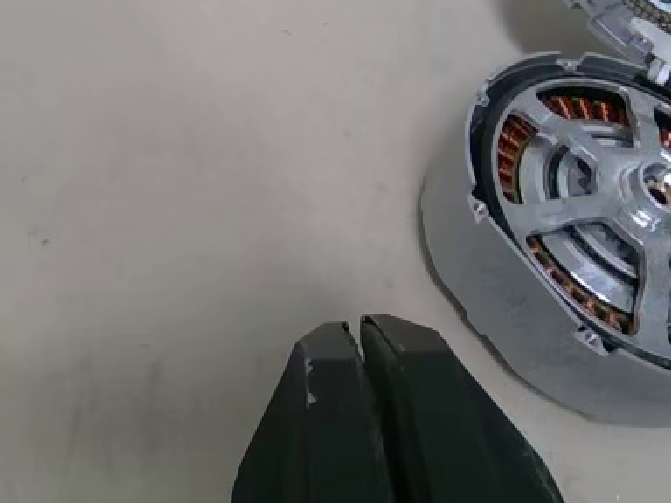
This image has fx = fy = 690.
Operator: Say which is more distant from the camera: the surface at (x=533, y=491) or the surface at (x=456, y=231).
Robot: surface at (x=456, y=231)
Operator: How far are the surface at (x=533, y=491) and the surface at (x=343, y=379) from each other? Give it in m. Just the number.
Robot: 0.023
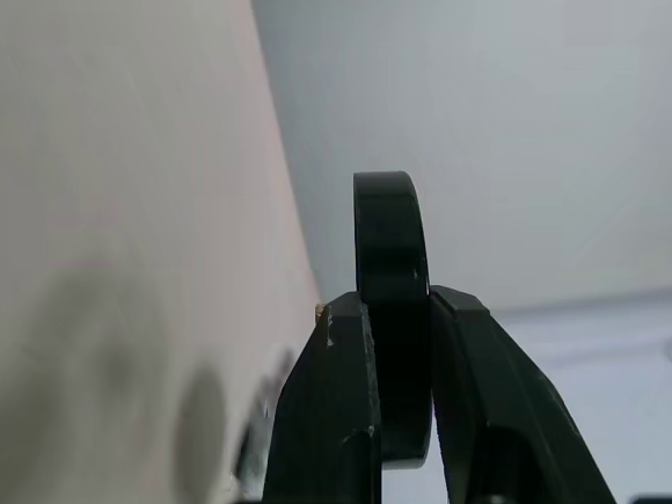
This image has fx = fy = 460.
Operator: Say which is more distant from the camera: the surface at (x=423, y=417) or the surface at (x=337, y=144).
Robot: surface at (x=337, y=144)
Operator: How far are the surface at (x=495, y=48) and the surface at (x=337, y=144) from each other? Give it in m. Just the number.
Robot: 0.313
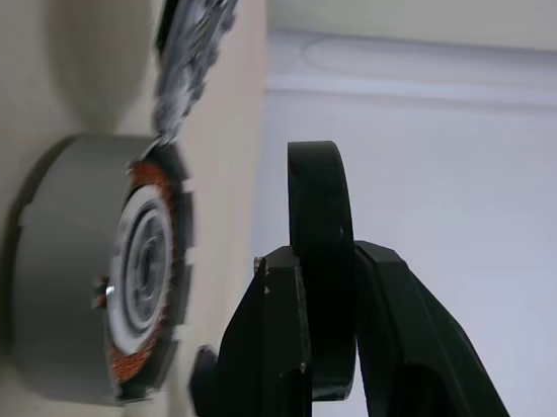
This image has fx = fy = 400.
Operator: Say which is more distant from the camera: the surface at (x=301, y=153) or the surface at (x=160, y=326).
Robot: surface at (x=160, y=326)
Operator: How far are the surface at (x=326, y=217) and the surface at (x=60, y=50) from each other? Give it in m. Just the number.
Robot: 0.096
